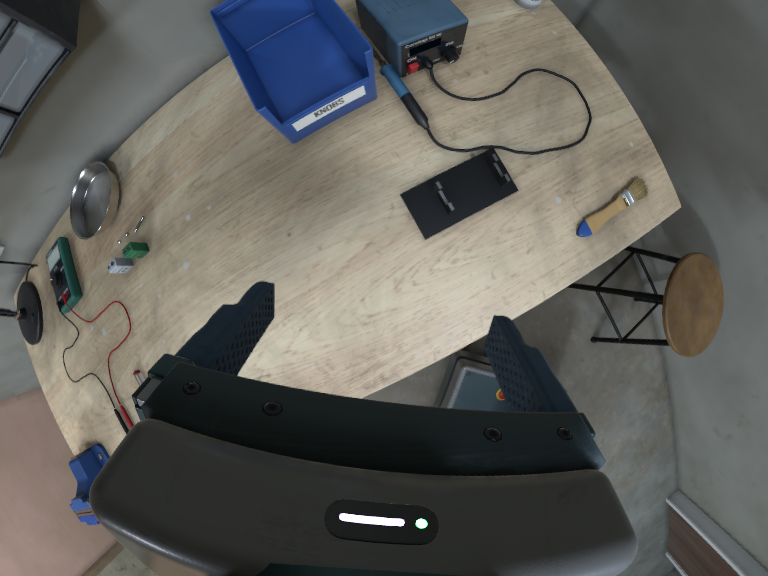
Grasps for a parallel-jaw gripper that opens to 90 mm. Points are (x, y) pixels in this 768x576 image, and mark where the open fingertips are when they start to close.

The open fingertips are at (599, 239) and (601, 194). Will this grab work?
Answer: No

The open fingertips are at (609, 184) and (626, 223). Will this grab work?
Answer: Yes

